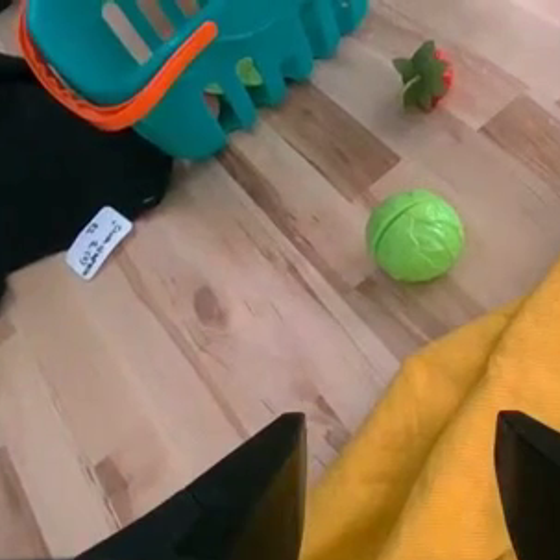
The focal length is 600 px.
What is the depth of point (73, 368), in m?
0.384
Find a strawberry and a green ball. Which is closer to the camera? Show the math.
Strawberry: pixel (424, 74), depth: about 36.3 cm
Green ball: pixel (416, 235), depth: about 30.9 cm
Depths: 30.9 < 36.3
Answer: green ball
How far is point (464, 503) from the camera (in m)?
0.261
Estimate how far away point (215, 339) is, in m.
0.363
